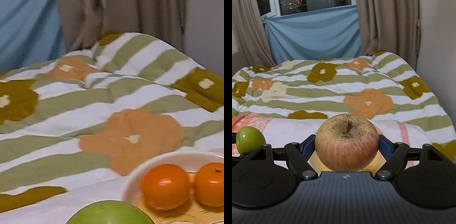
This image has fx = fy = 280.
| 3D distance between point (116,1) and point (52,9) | 38 cm |
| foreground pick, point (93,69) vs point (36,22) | point (93,69) |
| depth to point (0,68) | 142 cm |
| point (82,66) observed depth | 118 cm |
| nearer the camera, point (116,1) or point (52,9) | point (116,1) |
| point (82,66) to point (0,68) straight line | 52 cm |
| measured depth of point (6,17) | 133 cm |
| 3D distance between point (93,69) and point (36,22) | 49 cm |
